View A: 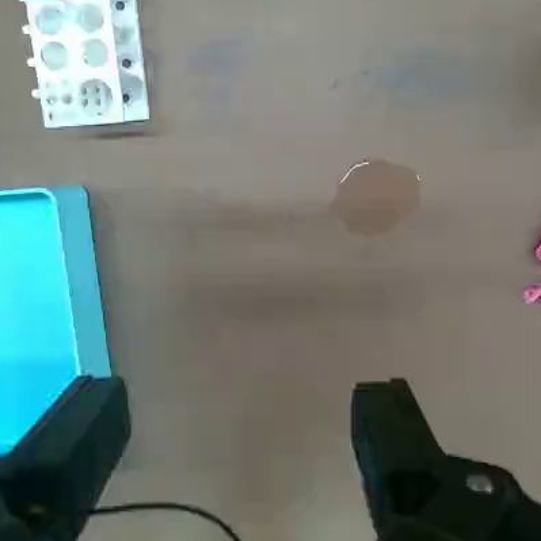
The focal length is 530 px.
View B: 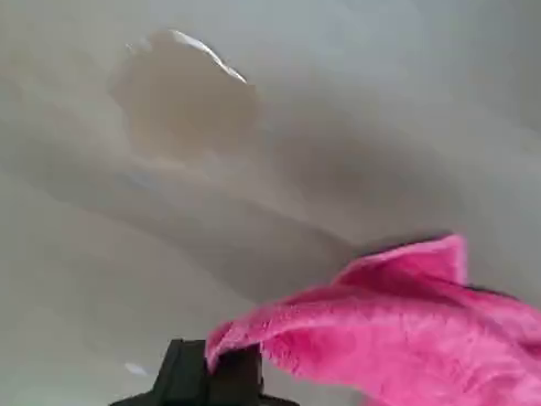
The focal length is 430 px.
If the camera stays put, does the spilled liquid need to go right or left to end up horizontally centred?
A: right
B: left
A: right
